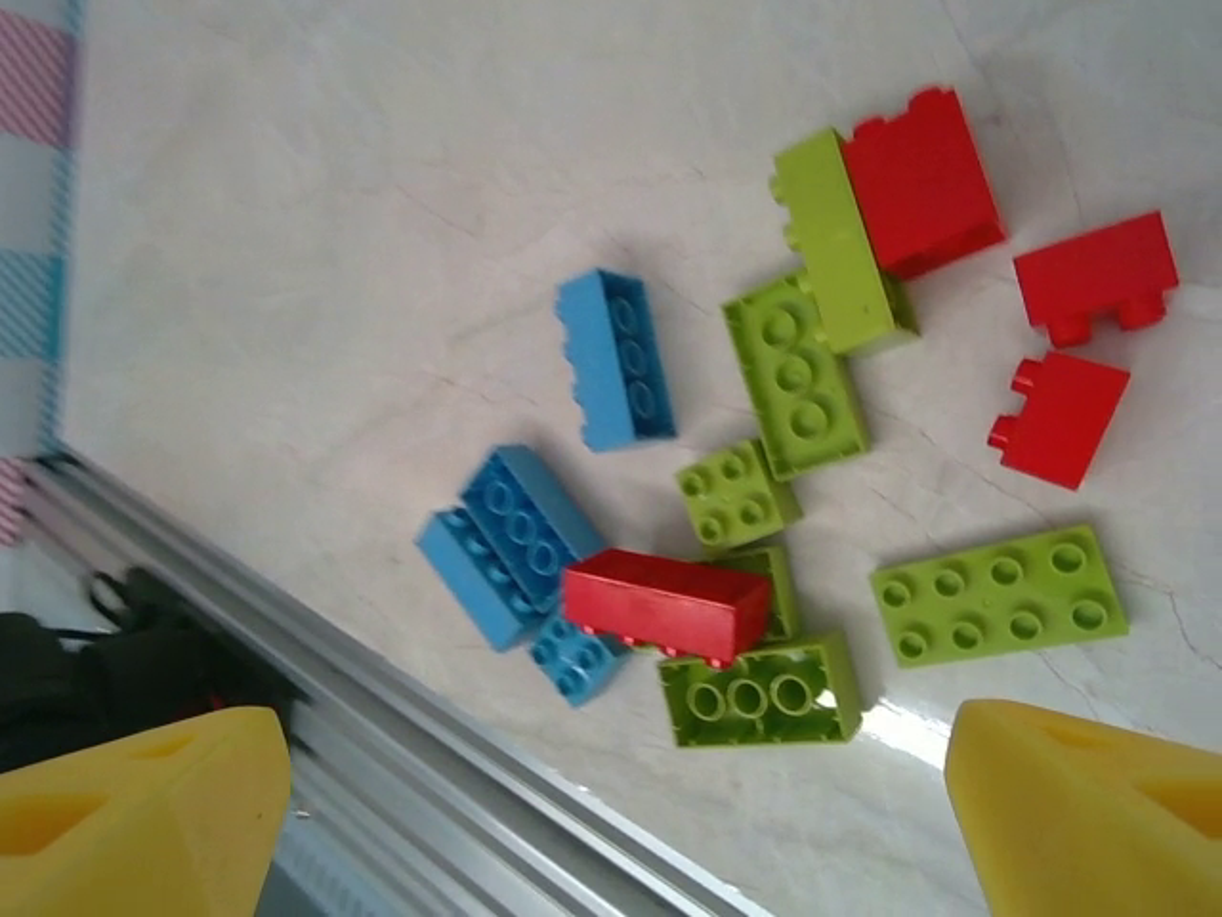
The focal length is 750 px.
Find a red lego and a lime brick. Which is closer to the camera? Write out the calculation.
Red lego: at (1114, 268), depth ≈ 18.1 cm
Lime brick: at (1024, 593), depth ≈ 21.5 cm
Depths: 18.1 < 21.5
Answer: red lego
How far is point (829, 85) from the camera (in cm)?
24.6
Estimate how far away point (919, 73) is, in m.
0.23
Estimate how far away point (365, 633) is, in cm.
39.7
